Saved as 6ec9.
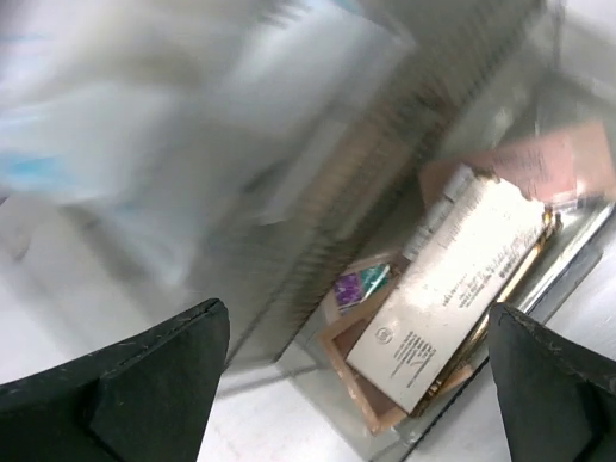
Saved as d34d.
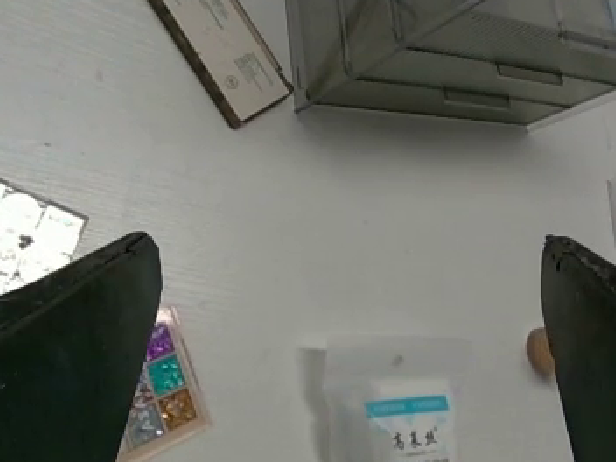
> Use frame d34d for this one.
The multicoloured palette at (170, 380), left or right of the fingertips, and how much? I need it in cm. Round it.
Left by 10 cm.
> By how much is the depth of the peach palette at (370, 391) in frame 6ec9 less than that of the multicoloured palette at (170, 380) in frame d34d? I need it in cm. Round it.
11 cm.
